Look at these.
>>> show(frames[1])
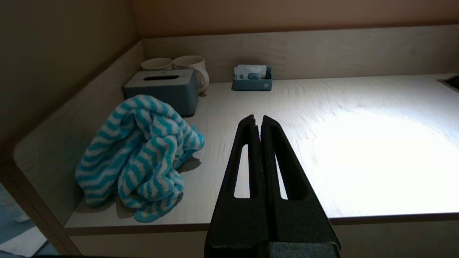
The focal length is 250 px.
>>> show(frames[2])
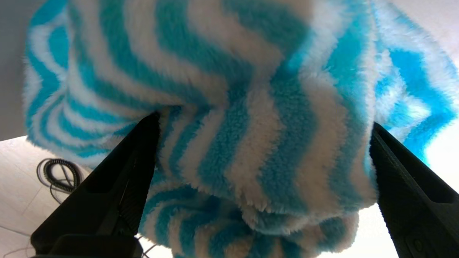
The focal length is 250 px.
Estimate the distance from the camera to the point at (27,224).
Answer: 121.1 cm
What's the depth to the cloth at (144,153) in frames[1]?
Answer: 37.8 cm
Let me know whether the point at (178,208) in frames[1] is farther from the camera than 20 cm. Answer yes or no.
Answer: yes
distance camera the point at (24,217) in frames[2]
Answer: 120.2 cm
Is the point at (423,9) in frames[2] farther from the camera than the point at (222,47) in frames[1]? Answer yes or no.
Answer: no
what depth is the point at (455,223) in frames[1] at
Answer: 36.6 cm
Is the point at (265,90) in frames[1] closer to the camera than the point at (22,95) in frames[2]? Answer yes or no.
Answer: no
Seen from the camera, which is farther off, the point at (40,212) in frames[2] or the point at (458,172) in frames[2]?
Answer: the point at (40,212) in frames[2]
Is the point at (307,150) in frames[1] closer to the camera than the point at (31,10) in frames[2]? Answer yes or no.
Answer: no
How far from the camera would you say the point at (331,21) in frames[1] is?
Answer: 70.9 cm
